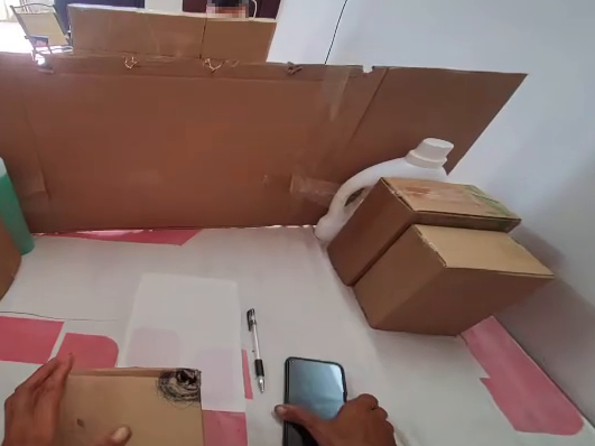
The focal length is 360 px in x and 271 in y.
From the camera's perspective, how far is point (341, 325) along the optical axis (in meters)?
0.633

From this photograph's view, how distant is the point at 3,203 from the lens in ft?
1.473

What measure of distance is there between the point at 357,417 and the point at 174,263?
1.306 feet

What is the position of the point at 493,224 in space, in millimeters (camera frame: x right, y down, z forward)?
(273, 5, 668)

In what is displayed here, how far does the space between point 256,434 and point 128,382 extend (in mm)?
200

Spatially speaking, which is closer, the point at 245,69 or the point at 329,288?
the point at 245,69

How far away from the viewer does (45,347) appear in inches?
16.49

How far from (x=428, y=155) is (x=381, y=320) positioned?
37.4cm

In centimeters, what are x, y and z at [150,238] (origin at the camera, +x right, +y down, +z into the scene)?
(-29.4, 4.1, 69.1)

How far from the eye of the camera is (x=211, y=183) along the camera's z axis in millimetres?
674

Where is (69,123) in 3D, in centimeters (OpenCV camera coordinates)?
(-33.7, -20.5, 48.1)

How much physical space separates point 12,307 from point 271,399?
425 mm

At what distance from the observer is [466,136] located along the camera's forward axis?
0.774 meters

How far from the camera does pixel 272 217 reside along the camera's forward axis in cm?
81.6

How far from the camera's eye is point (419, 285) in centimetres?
58.7

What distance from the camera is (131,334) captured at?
1.594 ft

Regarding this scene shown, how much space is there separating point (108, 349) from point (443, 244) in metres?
0.506

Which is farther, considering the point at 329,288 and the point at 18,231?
the point at 329,288

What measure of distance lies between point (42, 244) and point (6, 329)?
0.242m

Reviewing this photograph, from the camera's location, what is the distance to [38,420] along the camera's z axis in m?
0.236
